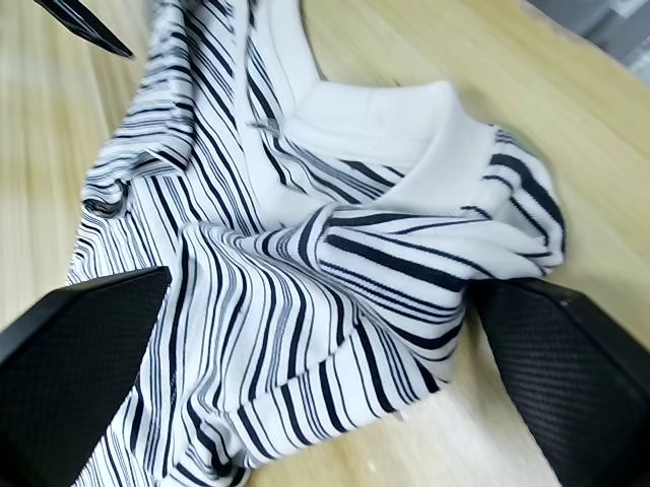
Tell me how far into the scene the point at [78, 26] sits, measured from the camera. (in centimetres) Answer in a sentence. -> The point at [78, 26] lies at roughly 19.7 centimetres from the camera.
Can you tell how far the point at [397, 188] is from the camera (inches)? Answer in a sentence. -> From where the picture was taken, the point at [397, 188] is about 3.3 inches away.
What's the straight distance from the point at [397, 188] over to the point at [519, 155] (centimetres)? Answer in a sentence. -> The segment joining the point at [397, 188] and the point at [519, 155] has a length of 3.6 centimetres.
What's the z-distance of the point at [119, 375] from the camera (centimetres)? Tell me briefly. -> The depth of the point at [119, 375] is 7.2 centimetres.
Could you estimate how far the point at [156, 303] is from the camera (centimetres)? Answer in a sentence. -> The point at [156, 303] lies at roughly 8.8 centimetres from the camera.
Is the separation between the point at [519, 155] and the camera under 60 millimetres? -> no
